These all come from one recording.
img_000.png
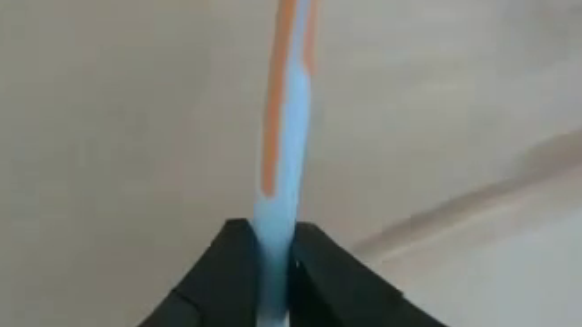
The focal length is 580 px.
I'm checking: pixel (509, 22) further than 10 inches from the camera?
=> No.
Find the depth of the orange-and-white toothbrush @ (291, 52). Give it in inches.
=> 6
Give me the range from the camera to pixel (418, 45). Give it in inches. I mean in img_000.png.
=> 6
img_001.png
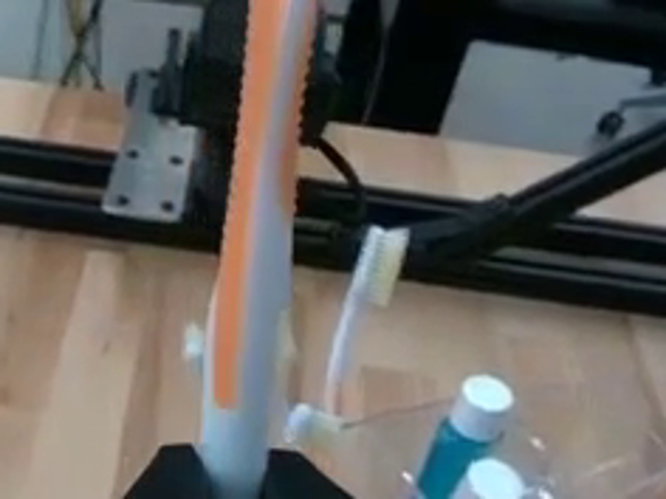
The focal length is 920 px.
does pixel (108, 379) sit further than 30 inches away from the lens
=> No.
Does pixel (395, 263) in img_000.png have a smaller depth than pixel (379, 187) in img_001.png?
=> Yes.
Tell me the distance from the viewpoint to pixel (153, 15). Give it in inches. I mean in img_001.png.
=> 105
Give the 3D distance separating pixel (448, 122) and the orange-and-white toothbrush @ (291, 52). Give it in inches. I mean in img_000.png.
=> 2
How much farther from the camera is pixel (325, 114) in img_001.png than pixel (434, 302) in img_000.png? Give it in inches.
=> 15
